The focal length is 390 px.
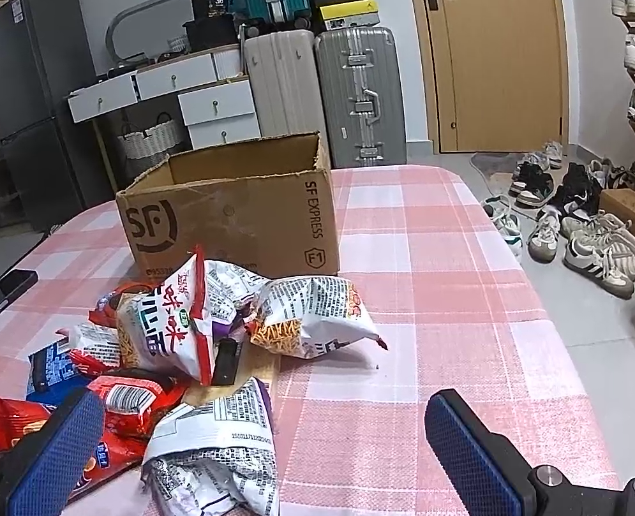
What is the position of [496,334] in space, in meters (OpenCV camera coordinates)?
(0.136, 0.055, 0.270)

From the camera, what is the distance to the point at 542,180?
1.462 metres

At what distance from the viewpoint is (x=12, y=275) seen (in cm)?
44.3

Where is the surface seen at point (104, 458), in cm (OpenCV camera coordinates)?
(-12.2, 11.7, 18.3)

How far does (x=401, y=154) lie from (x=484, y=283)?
1.500m

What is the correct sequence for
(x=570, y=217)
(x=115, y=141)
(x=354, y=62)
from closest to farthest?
(x=570, y=217)
(x=354, y=62)
(x=115, y=141)

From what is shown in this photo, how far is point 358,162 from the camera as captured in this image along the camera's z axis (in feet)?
5.741

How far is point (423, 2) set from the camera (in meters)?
1.760

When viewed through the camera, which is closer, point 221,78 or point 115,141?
point 221,78

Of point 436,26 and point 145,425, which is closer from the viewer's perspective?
point 145,425

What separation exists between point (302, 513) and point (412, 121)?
7.298ft

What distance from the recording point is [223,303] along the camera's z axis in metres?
0.273

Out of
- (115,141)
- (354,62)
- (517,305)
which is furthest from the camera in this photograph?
(115,141)

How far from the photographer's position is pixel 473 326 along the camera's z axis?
0.280 meters

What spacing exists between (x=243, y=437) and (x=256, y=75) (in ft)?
5.559

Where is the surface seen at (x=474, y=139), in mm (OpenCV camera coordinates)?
(945, -706, 2130)

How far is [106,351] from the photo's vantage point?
0.252 m

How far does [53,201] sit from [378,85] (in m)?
1.917

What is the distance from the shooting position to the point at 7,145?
1.762m

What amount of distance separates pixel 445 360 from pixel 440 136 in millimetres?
2142

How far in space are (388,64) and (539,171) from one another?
2.616 ft

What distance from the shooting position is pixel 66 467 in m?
0.071

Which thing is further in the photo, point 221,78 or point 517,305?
point 221,78
